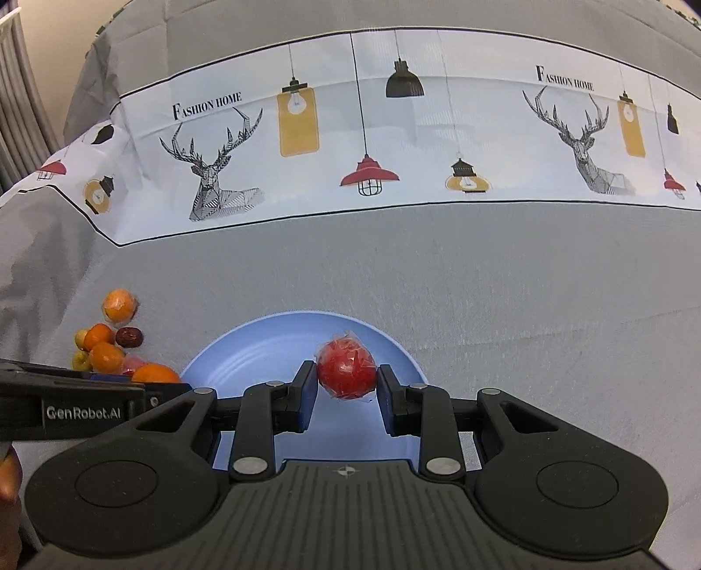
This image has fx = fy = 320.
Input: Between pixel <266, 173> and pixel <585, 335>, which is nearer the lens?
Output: Pixel <585, 335>.
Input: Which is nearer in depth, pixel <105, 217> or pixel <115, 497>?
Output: Pixel <115, 497>.
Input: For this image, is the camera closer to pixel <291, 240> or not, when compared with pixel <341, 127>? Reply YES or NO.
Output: YES.
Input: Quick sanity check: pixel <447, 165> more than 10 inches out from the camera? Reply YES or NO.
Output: YES.
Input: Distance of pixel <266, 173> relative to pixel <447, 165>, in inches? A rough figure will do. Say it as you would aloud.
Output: Eleven inches.
